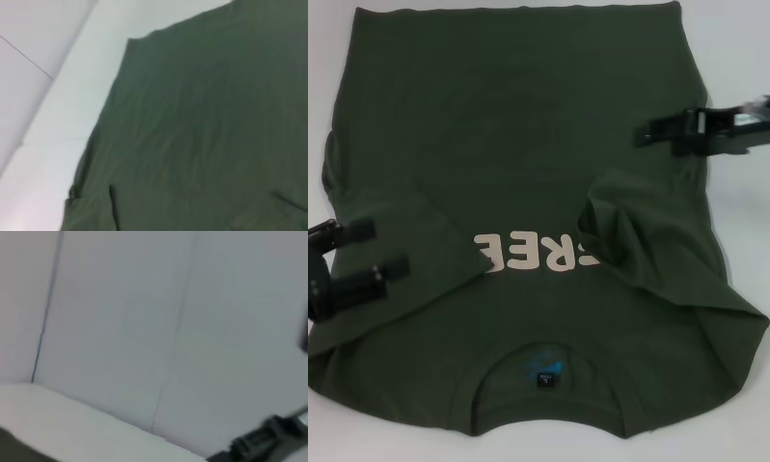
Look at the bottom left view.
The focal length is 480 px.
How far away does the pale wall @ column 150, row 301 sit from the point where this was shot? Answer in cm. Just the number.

108.6

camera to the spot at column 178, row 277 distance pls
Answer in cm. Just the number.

104.7

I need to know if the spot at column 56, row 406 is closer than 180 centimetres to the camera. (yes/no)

yes

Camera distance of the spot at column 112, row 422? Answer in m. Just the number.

1.082

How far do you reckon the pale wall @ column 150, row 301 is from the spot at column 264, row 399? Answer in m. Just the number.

0.341

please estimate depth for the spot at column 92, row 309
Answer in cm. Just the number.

117.4

